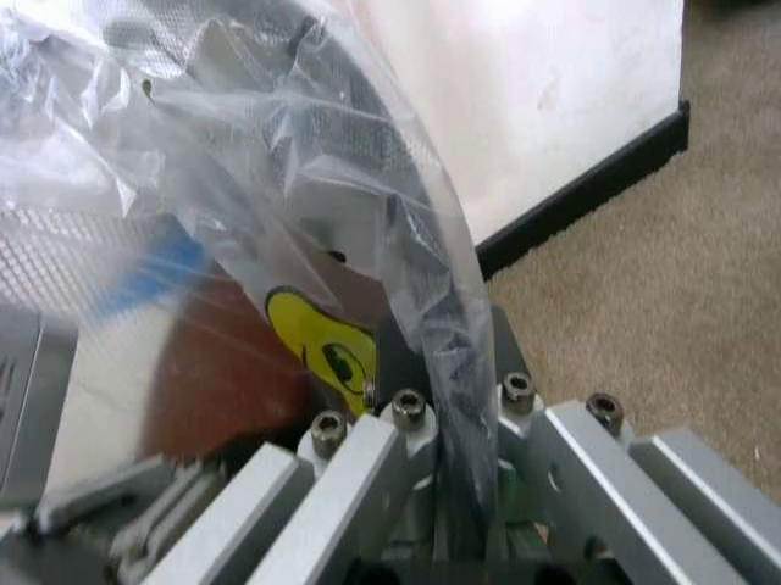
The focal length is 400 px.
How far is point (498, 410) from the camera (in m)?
0.09
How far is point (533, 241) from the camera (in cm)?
55.8
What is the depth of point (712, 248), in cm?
45.5
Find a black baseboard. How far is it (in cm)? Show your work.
Position in the image: (654, 146)
Edges: (577, 178), (597, 206)
Span in pixels = sqrt((597 - 577)^2 + (206 - 178)^2) = 34 px
Real span ≈ 4.6 cm
Distance from the camera = focal length * real span / span in pixels = 400 * 4.6 / 34 = 54.1 cm
